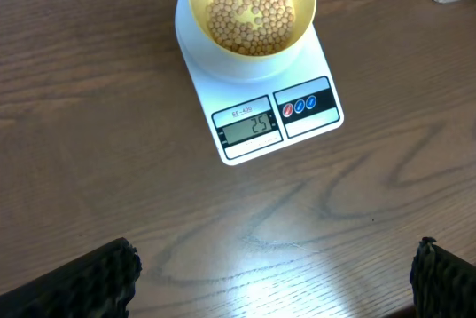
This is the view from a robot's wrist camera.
distance from fingertips to the scale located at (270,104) (mm): 252
